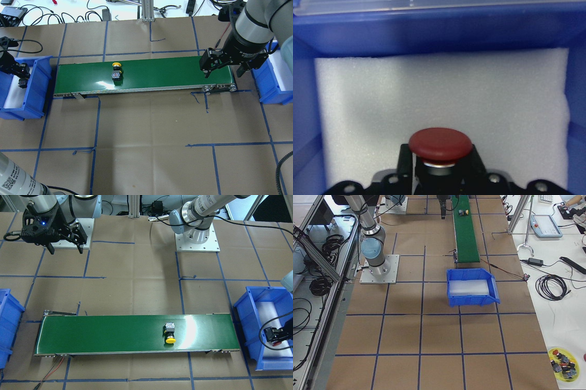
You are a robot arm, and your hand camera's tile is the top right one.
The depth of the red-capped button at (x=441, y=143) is 5 inches.
